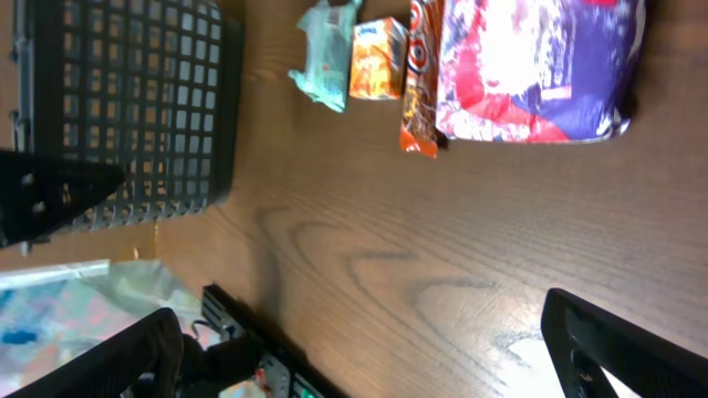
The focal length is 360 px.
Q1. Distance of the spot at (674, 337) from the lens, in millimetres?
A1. Roughly 219 millimetres

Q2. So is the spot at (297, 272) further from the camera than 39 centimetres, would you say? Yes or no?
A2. Yes

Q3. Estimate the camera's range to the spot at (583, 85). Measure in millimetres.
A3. Roughly 204 millimetres

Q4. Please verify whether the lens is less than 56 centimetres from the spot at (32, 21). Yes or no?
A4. Yes

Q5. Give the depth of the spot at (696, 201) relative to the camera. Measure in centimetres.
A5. Roughly 21.1 centimetres

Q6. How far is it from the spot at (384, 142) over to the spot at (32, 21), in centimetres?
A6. Roughly 40.2 centimetres

